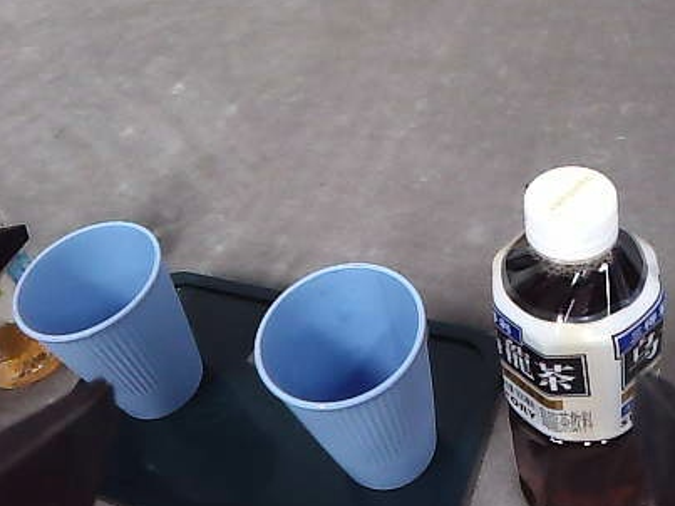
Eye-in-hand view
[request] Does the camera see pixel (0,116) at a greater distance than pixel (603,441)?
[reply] Yep.
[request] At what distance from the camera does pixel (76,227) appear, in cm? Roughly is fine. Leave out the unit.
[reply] 62
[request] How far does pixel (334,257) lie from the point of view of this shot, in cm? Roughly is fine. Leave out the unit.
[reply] 53
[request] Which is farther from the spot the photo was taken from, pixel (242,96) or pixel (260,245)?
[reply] pixel (242,96)
